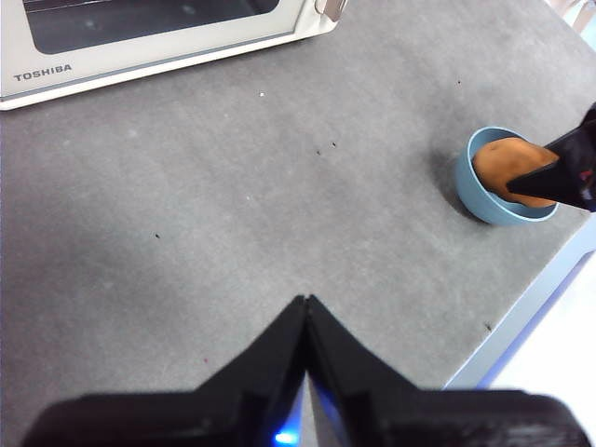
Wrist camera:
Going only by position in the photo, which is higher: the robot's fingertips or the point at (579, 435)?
The robot's fingertips are higher in the photo.
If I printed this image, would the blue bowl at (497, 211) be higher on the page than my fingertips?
Yes.
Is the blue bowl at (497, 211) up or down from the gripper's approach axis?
Move the gripper down.
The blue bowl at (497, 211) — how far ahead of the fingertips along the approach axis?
12.4 in forward.
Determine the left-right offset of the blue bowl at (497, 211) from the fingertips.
7.9 in right or so.
